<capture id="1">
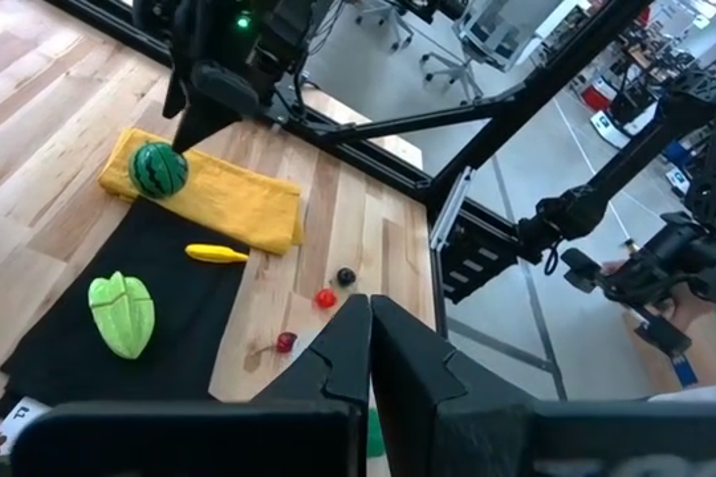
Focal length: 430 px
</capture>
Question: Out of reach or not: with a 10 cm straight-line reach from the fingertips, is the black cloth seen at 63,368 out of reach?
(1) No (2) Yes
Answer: 2

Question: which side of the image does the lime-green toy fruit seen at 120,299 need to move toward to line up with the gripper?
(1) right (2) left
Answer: 1

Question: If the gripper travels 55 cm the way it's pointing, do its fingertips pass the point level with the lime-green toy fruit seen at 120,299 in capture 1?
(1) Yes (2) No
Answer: 1

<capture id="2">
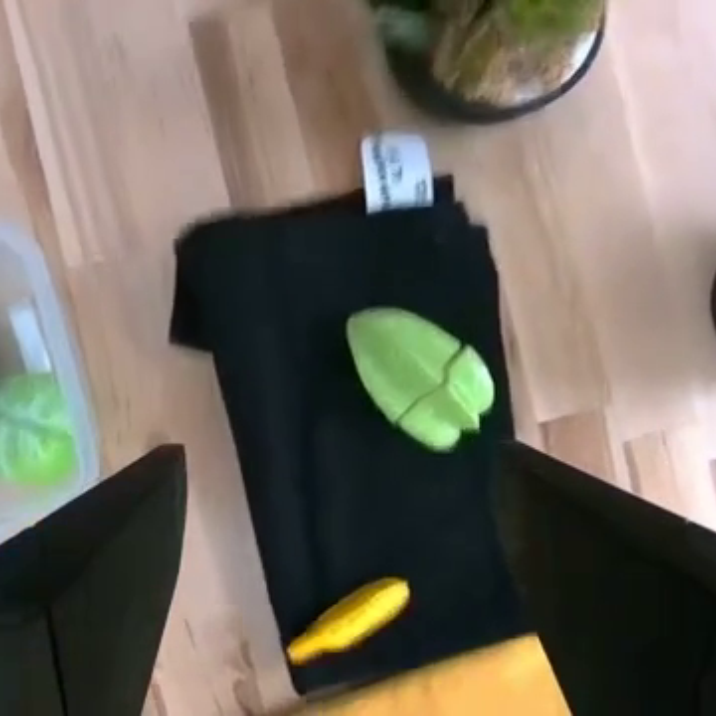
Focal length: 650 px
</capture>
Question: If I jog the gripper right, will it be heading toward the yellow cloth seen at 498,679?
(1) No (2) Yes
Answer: 2

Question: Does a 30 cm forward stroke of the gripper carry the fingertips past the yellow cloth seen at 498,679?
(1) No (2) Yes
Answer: 2

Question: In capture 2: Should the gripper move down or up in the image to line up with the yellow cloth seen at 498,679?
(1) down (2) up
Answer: 1

